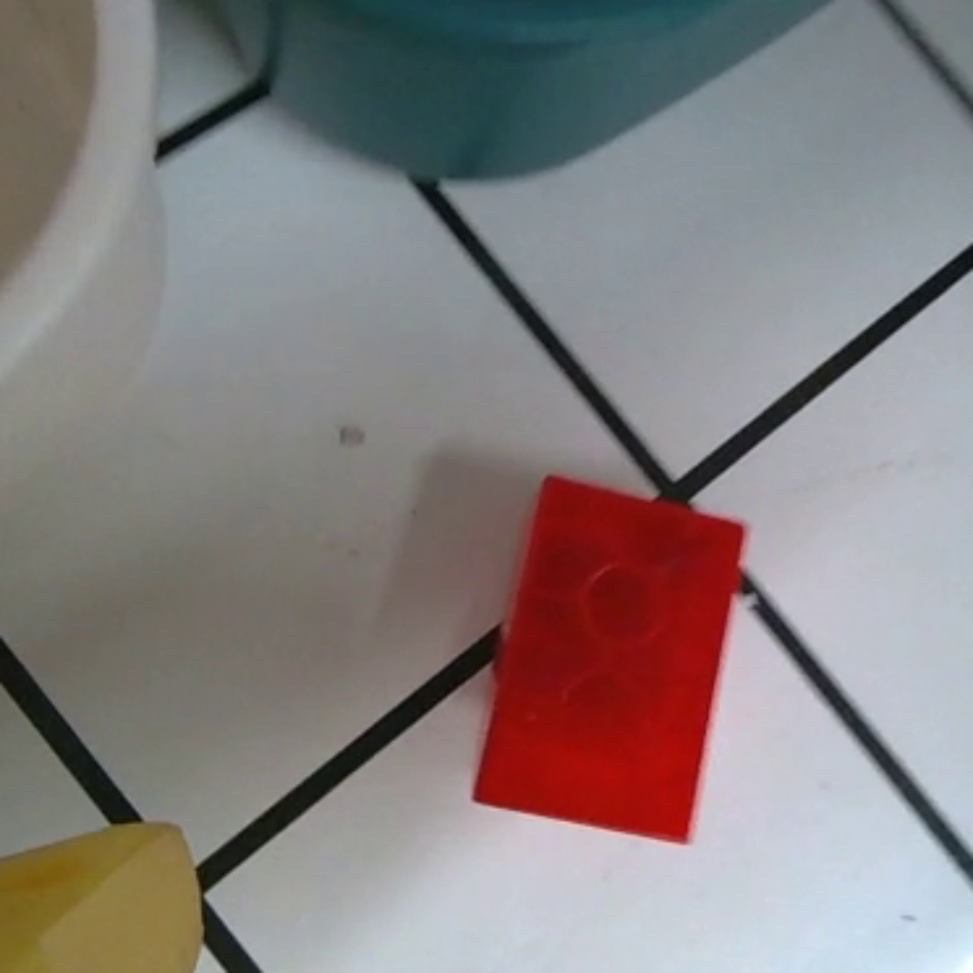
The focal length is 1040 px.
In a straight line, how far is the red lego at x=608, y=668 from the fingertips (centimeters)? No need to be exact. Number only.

6

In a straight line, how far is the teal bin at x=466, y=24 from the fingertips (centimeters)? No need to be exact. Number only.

9

